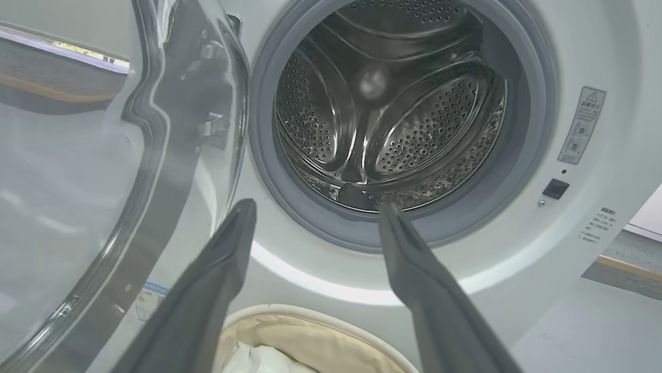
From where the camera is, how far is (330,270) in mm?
447

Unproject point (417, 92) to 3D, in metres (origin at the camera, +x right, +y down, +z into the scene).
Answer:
(0.176, -0.194, 0.647)

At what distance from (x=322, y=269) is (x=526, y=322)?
0.29 metres

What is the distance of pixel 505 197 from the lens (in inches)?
14.44

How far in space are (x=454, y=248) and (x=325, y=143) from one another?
1.285 ft

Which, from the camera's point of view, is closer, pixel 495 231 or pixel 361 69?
pixel 495 231

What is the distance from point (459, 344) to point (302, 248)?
0.38 metres

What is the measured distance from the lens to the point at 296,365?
1.527 feet

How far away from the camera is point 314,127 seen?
2.214ft

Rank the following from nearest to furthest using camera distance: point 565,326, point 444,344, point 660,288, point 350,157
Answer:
point 444,344 < point 350,157 < point 565,326 < point 660,288

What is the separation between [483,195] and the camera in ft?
1.24

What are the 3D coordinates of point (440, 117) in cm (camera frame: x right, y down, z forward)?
(23.2, -14.6, 66.9)

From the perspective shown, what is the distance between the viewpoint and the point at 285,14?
286 mm

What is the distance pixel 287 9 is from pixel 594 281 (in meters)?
1.47

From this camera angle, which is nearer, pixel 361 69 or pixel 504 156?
pixel 504 156

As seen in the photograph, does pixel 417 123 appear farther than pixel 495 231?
Yes

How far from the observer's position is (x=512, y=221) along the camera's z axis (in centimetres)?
38.4

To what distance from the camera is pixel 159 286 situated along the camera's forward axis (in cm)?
44.2

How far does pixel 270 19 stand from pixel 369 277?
34.8 centimetres

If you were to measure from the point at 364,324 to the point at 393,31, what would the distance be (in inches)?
19.93

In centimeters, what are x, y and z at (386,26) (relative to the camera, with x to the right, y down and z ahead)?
(10.1, -29.5, 56.7)

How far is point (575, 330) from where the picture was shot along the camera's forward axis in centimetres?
92.1

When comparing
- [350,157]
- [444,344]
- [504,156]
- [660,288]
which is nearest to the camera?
[444,344]
